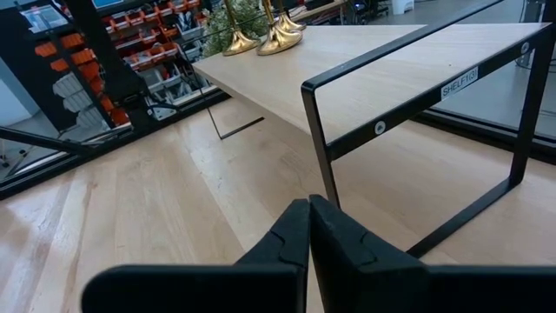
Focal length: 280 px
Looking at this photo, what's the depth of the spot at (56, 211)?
around 0.480 meters
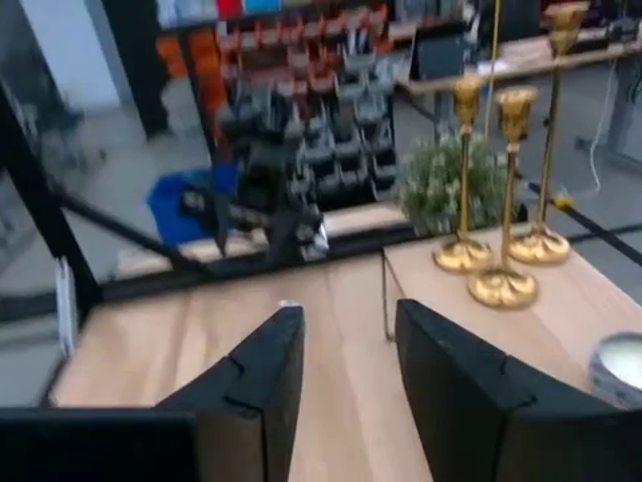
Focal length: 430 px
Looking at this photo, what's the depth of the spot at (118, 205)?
around 3.207 meters
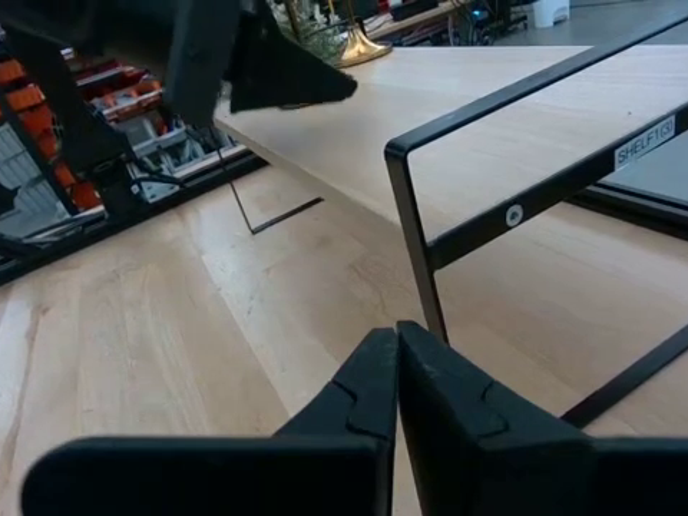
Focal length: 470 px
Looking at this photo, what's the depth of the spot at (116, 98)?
around 2.282 meters
